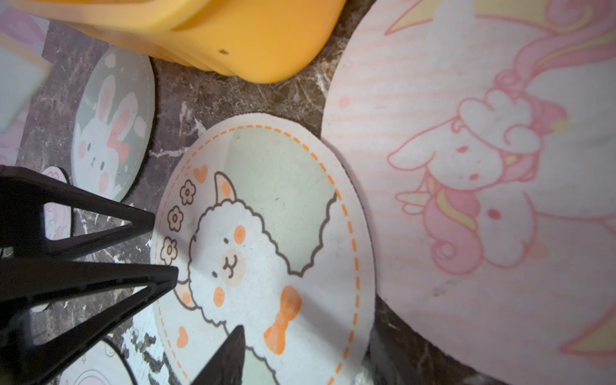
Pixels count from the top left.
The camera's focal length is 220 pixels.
How far forward of the tool tip is the alpaca coaster at x=261, y=227, along the tool axis?
A. 2.1 centimetres B. 4.5 centimetres
Answer: B.
Align with the alpaca coaster at x=261, y=227: left or right?
A. right B. left
Answer: B.
up or down in the picture so the gripper points at the alpaca coaster at x=261, y=227
A. down B. up
Answer: B.
